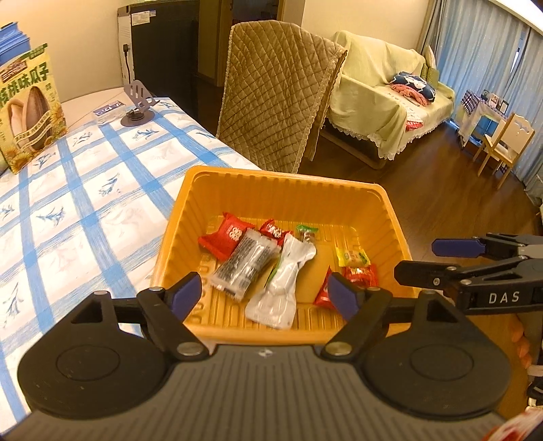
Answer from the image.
* **the point at (463, 158) camera depth (millimeters):** 2386
* **the point at (306, 196) depth from viewpoint (millimeters):** 339
* **closer one (the point at (183, 273), the point at (441, 87)):** point at (183, 273)
* **depth of the point at (395, 190) (millimeters):** 1697
* **estimated 3D distance, the point at (211, 223) to the point at (463, 158) (millimeters):** 3342
* **estimated 3D distance, the point at (183, 273) to the point at (395, 190) (millimeters):** 1802
